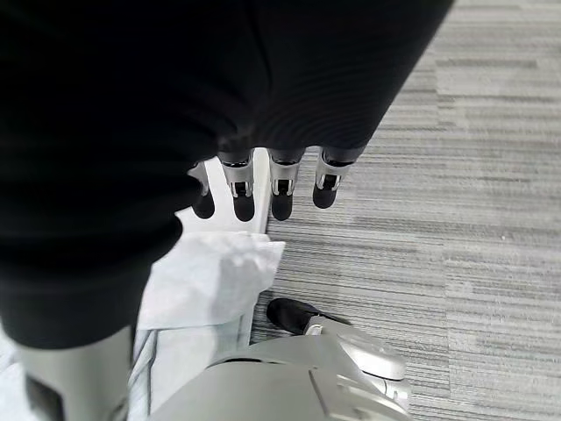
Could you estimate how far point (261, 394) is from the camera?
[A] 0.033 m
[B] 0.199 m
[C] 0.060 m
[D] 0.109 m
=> D
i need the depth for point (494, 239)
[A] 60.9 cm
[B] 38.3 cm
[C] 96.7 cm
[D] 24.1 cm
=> A
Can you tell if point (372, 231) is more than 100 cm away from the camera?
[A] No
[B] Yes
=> A
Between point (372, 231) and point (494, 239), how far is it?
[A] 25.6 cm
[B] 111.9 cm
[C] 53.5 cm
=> A
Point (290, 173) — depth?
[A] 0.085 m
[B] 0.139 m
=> B
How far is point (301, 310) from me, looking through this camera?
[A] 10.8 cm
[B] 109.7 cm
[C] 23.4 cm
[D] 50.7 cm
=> D
